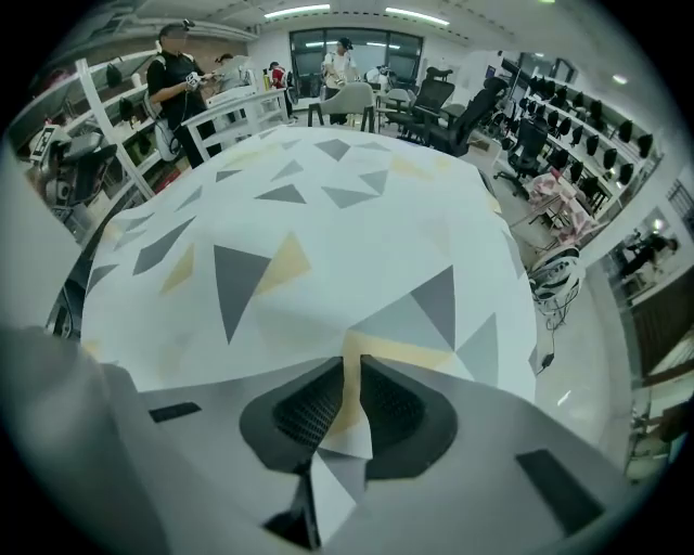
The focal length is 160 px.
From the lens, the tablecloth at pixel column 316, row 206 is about 15.7 cm away.
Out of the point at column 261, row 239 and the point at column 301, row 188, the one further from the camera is the point at column 301, row 188.
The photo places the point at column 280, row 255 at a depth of 13.5 cm.
